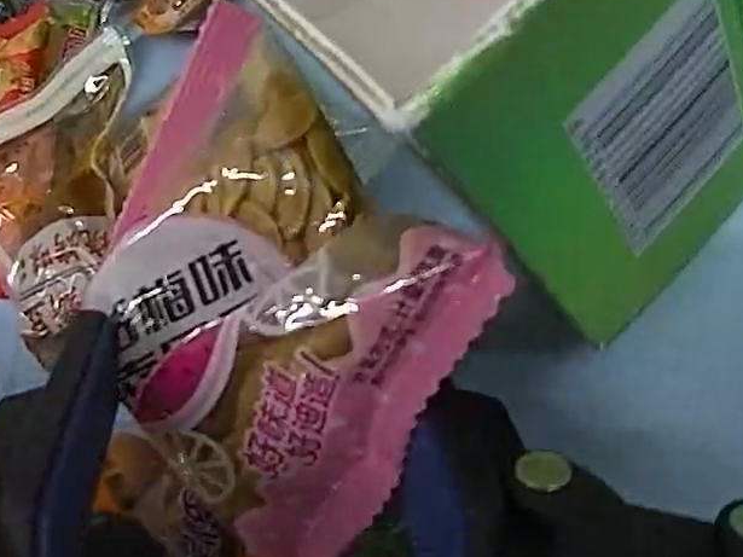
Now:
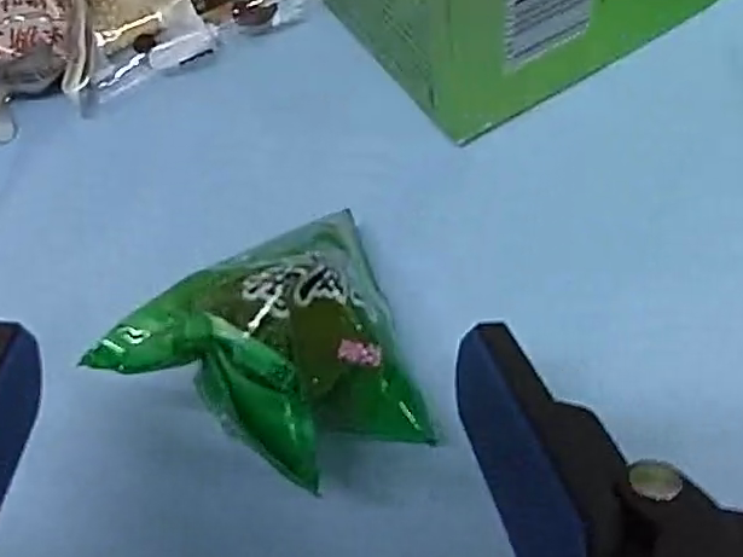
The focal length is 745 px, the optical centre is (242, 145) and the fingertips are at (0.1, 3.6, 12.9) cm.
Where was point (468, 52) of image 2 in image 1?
[568, 270]
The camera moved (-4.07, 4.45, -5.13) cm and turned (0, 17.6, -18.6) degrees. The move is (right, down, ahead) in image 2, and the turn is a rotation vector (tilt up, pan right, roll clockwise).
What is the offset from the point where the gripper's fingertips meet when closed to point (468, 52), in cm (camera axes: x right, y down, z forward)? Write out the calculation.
Match in image 1: (568, 270)
Lens distortion: noticeable, but triangulation still works here
Without the rotation = (568, 270) rotated by (0, -17.6, 18.6) degrees = (273, 316)
Disparity in y = 316 - 52 = 264 px
Pixels from centre = 316 - 145 = 171 px
Depth = (focal length × move down - pixels from centre × move ahead) / disparity = (745 × 4.45 - 171 × (-5.13)) / 264 = (3315.25 - (-877.23)) / 264 = 4192.48 / 264 = 15.9 cm
Right of the camera ≈ 5.0 cm
Down from the camera ≈ -2.1 cm
From the fingertips = (right, down, depth) - fingertips = (5.0, -2.1, 15.9) - (0.1, 3.6, 12.9) = (4.9, -5.7, 3.0) cm
If I closed now, would that point be between the fingertips? no
